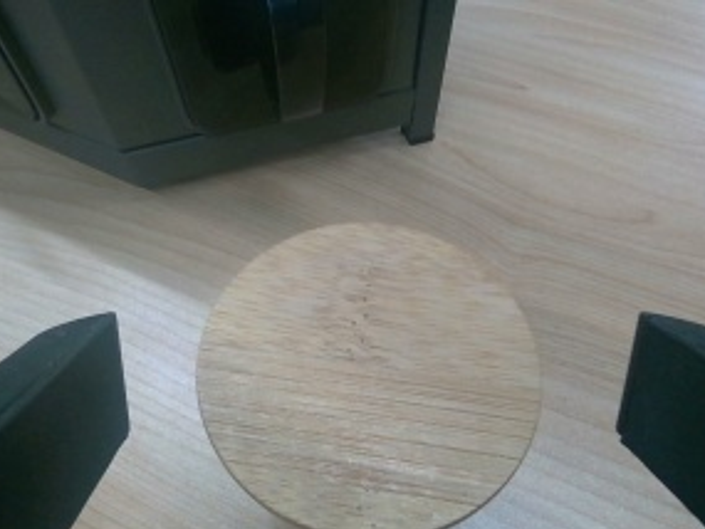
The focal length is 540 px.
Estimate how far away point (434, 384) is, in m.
0.097
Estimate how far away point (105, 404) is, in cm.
8.7
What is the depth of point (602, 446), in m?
0.172
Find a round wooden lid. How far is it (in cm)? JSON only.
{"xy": [369, 376], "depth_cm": 9.8}
